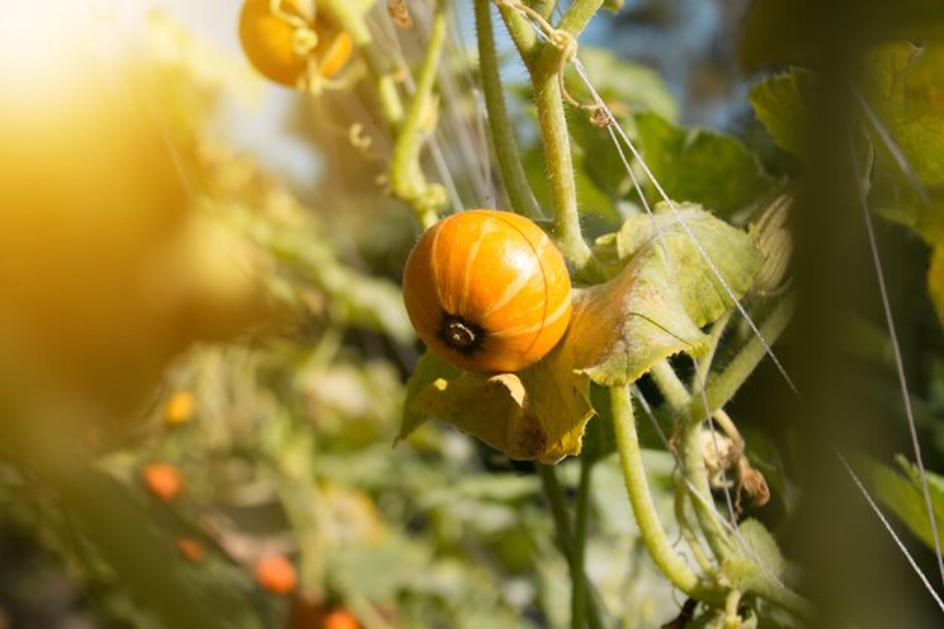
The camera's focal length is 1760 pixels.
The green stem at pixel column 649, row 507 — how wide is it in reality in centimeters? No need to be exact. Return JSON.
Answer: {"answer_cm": 1}
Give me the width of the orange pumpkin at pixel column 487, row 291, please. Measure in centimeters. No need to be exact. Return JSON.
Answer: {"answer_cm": 9}
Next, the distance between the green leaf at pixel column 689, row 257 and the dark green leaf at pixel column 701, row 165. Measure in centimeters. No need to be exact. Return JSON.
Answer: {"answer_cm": 30}
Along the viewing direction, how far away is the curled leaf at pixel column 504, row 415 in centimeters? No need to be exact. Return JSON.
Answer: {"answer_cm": 94}
